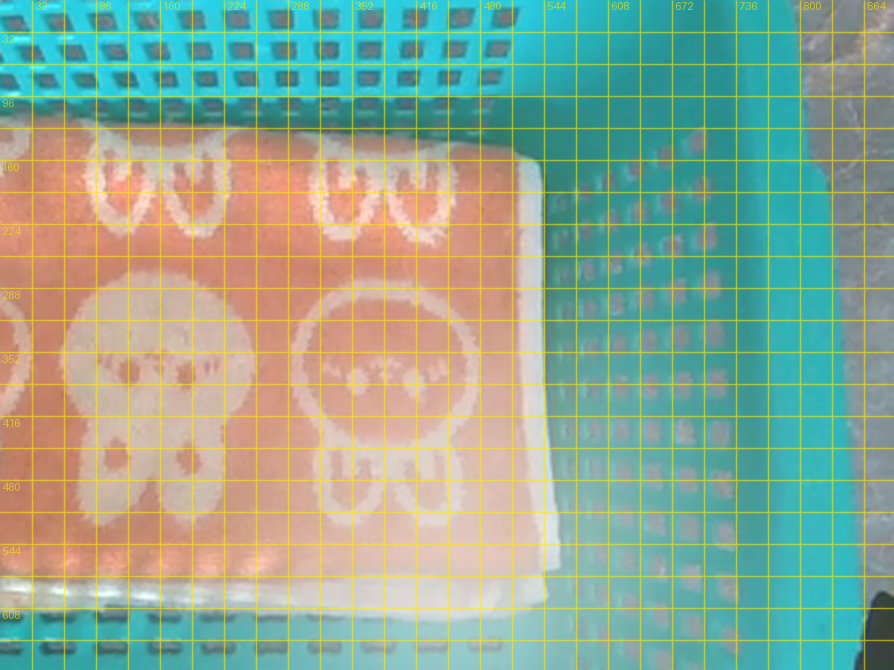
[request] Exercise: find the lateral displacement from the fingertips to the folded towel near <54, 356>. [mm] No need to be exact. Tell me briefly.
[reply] For the folded towel near <54, 356>: 75mm left.
